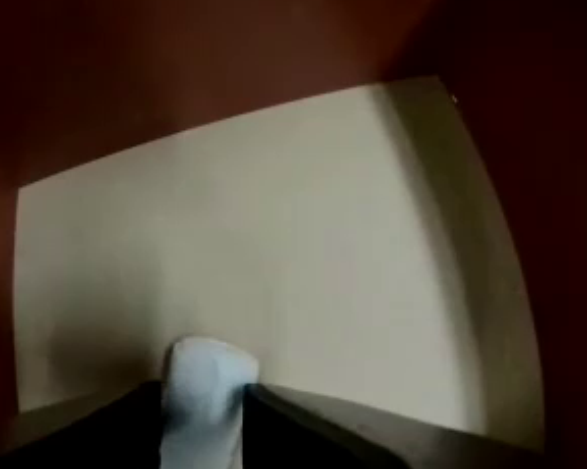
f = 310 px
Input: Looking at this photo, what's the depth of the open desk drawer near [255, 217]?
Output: It's about 0.177 m away.
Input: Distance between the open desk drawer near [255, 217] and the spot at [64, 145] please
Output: Just about 0.126 m.
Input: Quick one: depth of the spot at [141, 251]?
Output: Its depth is about 0.165 m.
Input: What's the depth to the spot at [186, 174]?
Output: Roughly 0.175 m.
